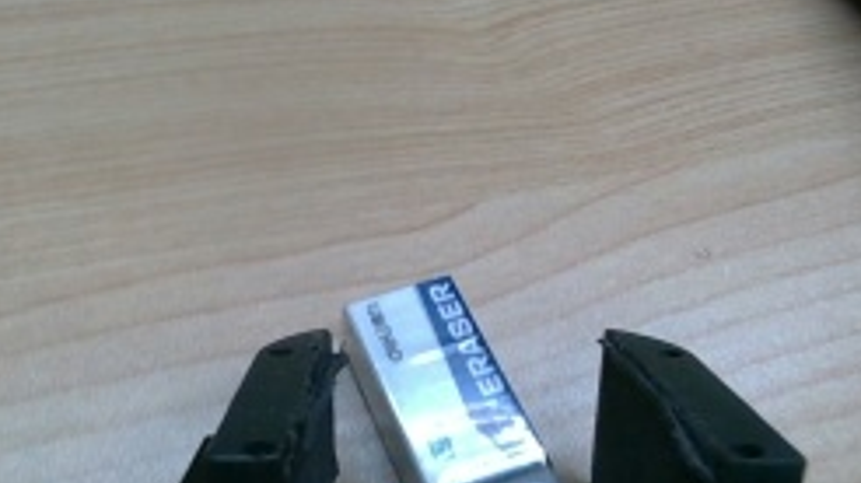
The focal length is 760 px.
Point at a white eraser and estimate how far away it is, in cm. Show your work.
Pixel: (456, 439)
Opposite edges: (397, 468), (522, 413)
Size in pixels = sqrt((522 - 397)^2 + (468 - 413)^2) = 137 px
True size ≈ 1.9 cm
Distance = focal length * true size / size in pixels = 760 * 1.9 / 137 = 10.5 cm
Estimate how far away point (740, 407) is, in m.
0.077
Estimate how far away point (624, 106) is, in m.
0.154
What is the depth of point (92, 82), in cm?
15.1
